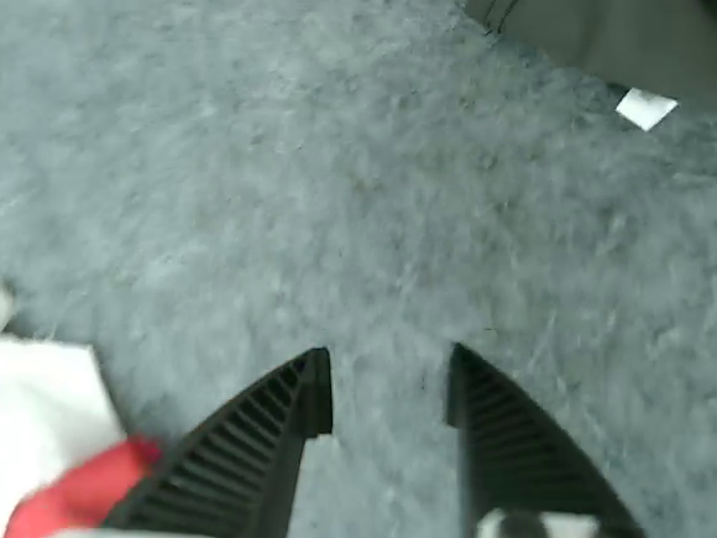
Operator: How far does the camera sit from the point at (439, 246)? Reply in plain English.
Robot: The point at (439, 246) is at a depth of 9.1 inches.
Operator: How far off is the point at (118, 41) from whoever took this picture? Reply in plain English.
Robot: In this image, the depth of the point at (118, 41) is roughly 10.0 inches.
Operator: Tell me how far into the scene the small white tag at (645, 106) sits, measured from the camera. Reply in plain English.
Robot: The small white tag at (645, 106) sits 8.7 inches from the camera.
